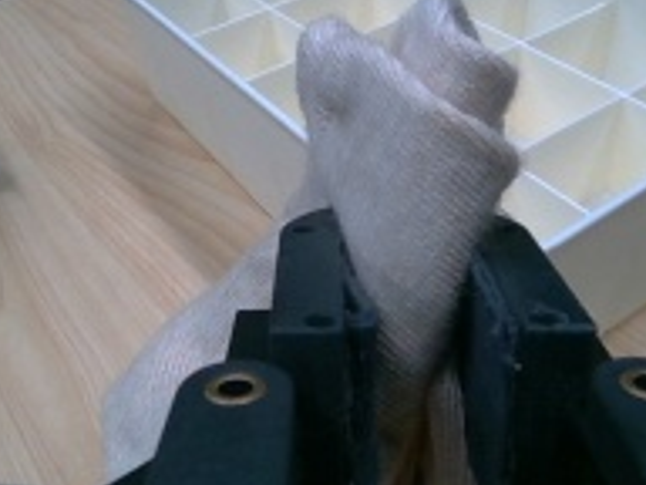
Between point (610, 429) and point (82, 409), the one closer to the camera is point (610, 429).
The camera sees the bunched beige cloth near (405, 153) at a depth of 0.088 metres.
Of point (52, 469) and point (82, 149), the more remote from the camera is point (82, 149).
